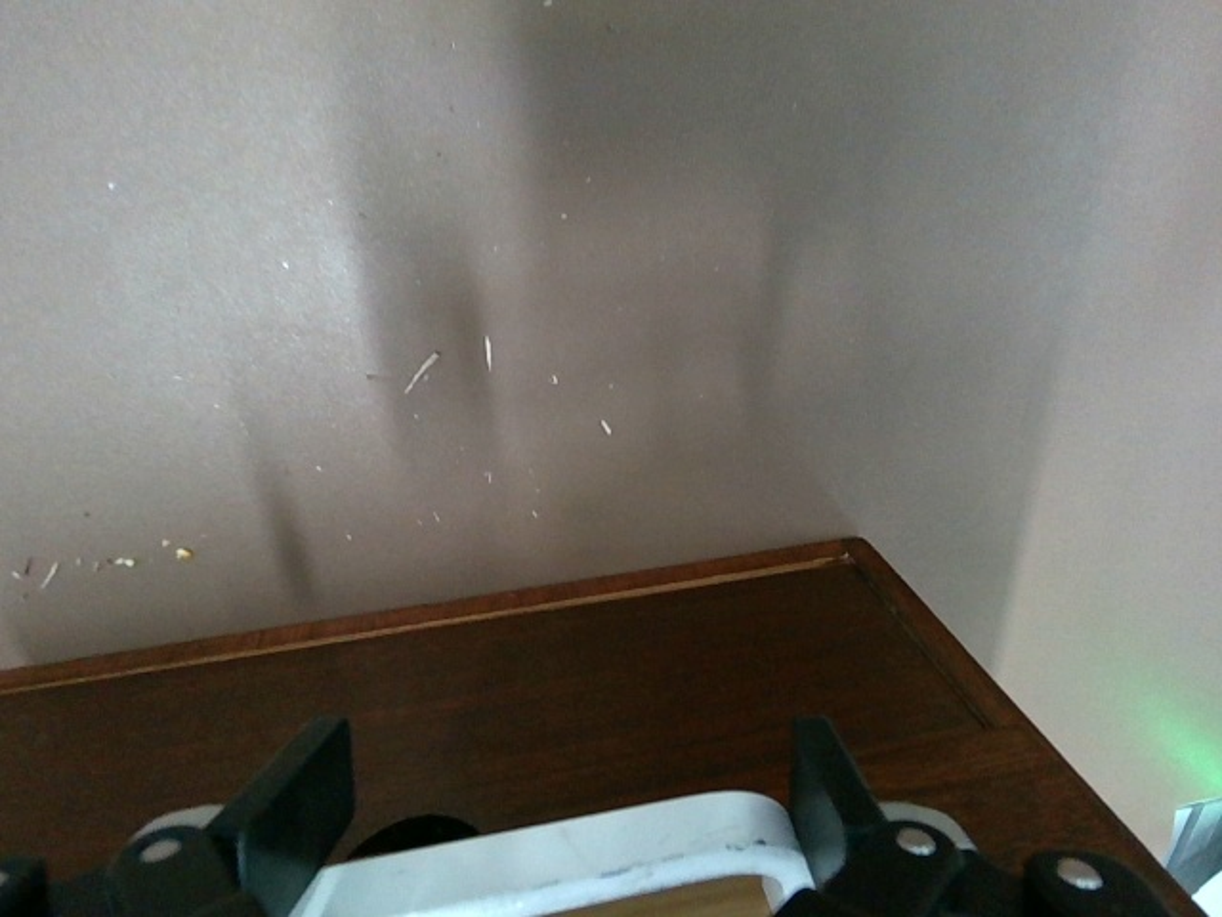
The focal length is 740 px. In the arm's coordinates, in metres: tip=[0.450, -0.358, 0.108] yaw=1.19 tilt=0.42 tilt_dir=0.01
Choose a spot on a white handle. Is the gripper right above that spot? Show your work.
White handle: pixel (575, 862)
Going straight down, the gripper lands at: (570, 746)
Gap right in the picture ~ -0.002 m
Gap up in the picture ~ 0.005 m (measured parallel to the ground, though from here the point appears below the landing spot)
Picture right, in the arm's axes = (cos(yaw), sin(yaw)) = (cos(1.19), sin(1.19)) = (0.372, 0.928)
Picture up, in the arm's axes = (-sin(yaw), cos(yaw)) = (-0.928, 0.372)
Move = gap right * picture right + gap up * picture up = -0.002 * (0.372, 0.928) + 0.005 * (-0.928, 0.372) = (-0.005, 0.000) m
New position = tip + move = (0.450, -0.358) + (-0.005, 0.000) = (0.445, -0.358) m
Distance to move = sqrt((-0.005)**2 + 0.000**2) = 0.005 m
Lined up (within 0.02 m)? 0.005 < 0.02, so yes
